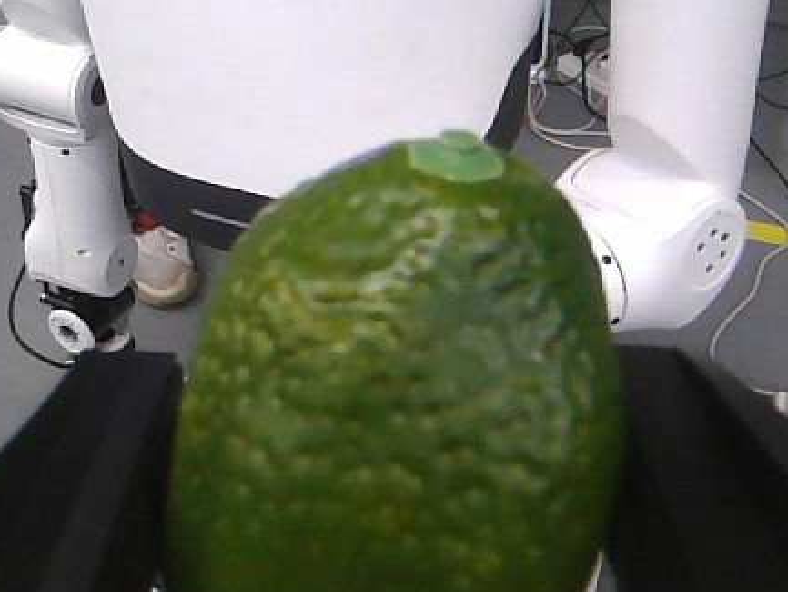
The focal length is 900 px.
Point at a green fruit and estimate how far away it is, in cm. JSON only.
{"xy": [399, 434], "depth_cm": 9.0}
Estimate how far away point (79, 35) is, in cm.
69.6
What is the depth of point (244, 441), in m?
0.096
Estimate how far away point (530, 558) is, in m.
0.093
